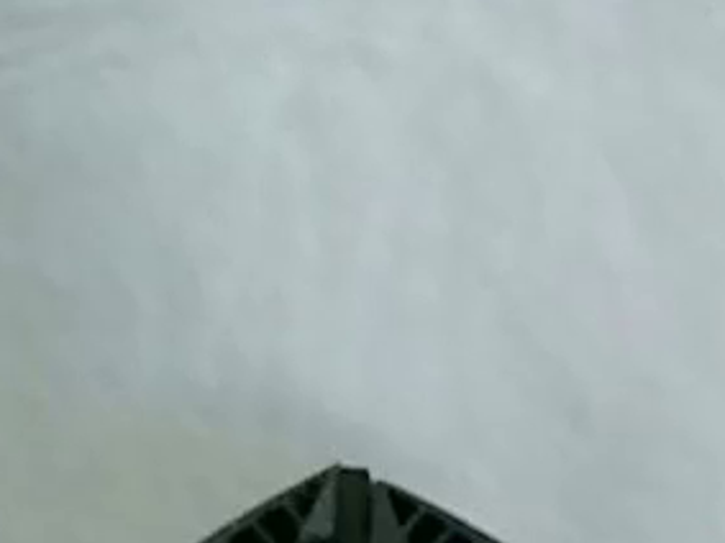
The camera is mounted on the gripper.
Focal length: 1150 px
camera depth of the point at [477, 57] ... 16 cm
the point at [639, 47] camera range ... 15 cm
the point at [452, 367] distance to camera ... 15 cm
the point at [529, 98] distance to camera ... 16 cm
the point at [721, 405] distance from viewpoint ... 14 cm
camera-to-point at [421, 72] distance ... 16 cm
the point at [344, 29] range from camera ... 17 cm
